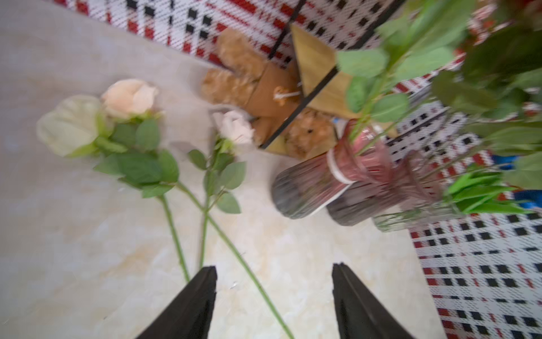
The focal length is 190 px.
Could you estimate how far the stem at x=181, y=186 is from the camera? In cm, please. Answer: From the viewpoint of this photo, the stem at x=181, y=186 is 32.7 cm away.
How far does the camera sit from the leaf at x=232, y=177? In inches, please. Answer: The leaf at x=232, y=177 appears at a camera distance of 14.2 in.
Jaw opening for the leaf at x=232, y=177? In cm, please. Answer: A gripper closing on the leaf at x=232, y=177 needs an opening of about 4.6 cm.
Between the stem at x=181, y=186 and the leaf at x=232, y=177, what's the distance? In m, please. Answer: Measured point to point, the stem at x=181, y=186 and the leaf at x=232, y=177 are 0.088 m apart.
